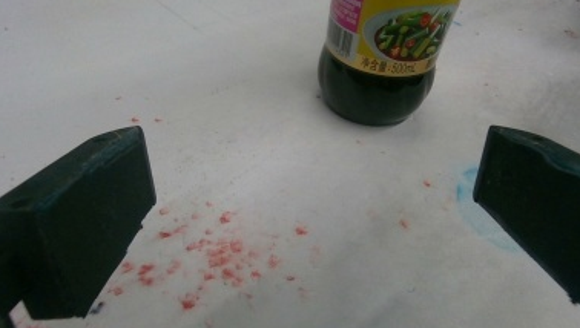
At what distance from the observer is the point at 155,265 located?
6.27 inches

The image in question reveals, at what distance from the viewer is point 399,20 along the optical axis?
0.183 meters

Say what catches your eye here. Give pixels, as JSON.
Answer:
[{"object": "bottle", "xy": [379, 54]}]

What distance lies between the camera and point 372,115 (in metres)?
0.228

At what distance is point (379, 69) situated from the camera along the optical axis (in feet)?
0.674

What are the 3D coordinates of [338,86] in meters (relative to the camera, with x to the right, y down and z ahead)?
(0.033, -0.053, 0.226)

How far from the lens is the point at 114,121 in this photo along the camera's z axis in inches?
8.70

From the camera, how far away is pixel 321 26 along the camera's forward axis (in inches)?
12.93

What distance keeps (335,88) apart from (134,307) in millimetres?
172

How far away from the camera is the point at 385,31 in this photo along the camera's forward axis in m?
0.188

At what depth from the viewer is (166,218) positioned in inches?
6.97

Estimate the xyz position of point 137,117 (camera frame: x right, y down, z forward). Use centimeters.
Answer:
(-10.3, -3.2, 22.6)
